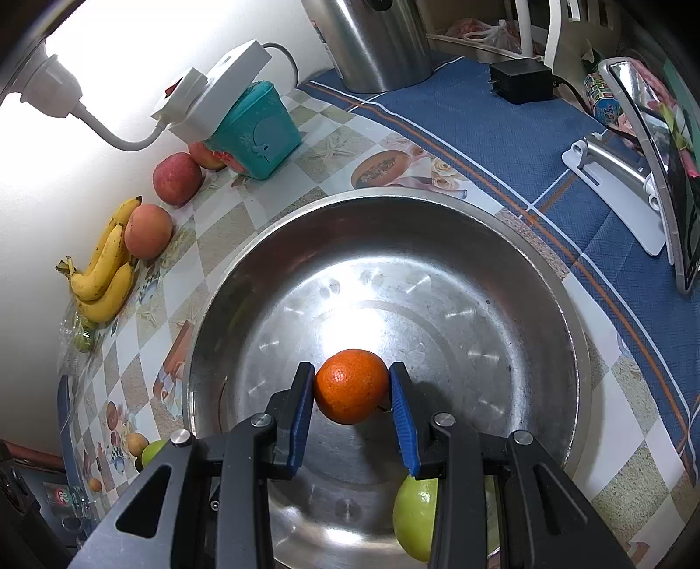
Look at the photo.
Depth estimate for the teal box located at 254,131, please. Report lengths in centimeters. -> The teal box located at 254,131 sits about 20.5 centimeters away.
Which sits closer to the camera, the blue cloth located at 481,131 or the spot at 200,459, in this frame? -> Closer: the spot at 200,459
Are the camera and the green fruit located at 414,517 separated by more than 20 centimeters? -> No.
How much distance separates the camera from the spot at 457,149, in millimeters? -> Depth: 182 millimeters.
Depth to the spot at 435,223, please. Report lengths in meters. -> I'd say 0.142 meters.
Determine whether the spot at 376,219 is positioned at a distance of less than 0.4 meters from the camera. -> Yes.
